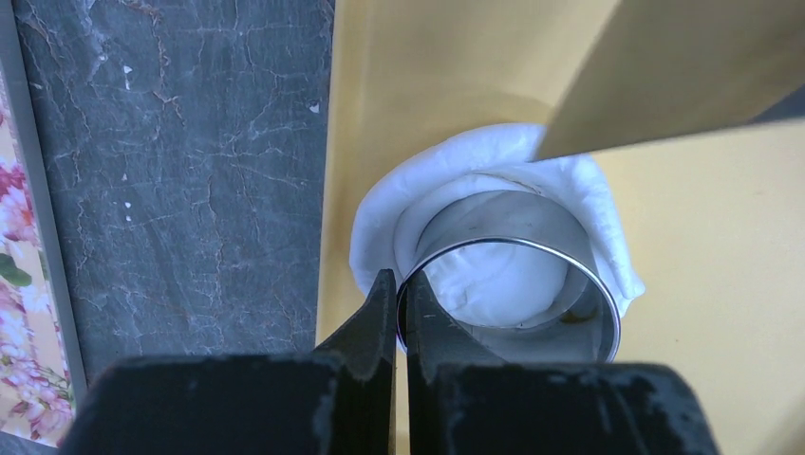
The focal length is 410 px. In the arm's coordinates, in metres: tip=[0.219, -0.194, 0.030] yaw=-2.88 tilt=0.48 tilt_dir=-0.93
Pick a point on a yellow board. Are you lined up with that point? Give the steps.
Yellow board: pixel (451, 65)
Going straight down, the gripper lands at: (414, 250)
Offset right in the picture ≈ 0.012 m
Offset up in the picture ≈ 0.071 m
Picture right, in the arm's axes = (cos(yaw), sin(yaw)) = (cos(-2.88), sin(-2.88)) = (-0.966, -0.259)
Picture up, in the arm's axes = (-sin(yaw), cos(yaw)) = (0.259, -0.966)
Move = offset right · picture right + offset up · picture up = 0.012 · (-0.966, -0.259) + 0.071 · (0.259, -0.966) = (0.007, -0.072) m
Goal = tip + move = (0.219, -0.194) + (0.007, -0.072) = (0.226, -0.266) m
Distance to move = √(0.007² + (-0.072)²) = 0.072 m
Lined up (within 0.02 m)? 0.072 ≥ 0.02, so no
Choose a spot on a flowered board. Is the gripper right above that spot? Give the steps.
Flowered board: pixel (37, 397)
Going straight down, the gripper lands at: (414, 250)
Offset right in the picture ≈ -0.242 m
Offset up in the picture ≈ -0.128 m
Picture right, in the arm's axes = (cos(yaw), sin(yaw)) = (cos(-2.88), sin(-2.88)) = (-0.966, -0.259)
Picture up, in the arm's axes = (-sin(yaw), cos(yaw)) = (0.259, -0.966)
Move = offset right · picture right + offset up · picture up = -0.242 · (-0.966, -0.259) + (-0.128) · (0.259, -0.966) = (0.201, 0.186) m
Goal = tip + move = (0.219, -0.194) + (0.201, 0.186) = (0.420, -0.008) m
Distance to move = √(0.201² + 0.186²) = 0.274 m
Lined up (within 0.02 m)? 0.274 ≥ 0.02, so no
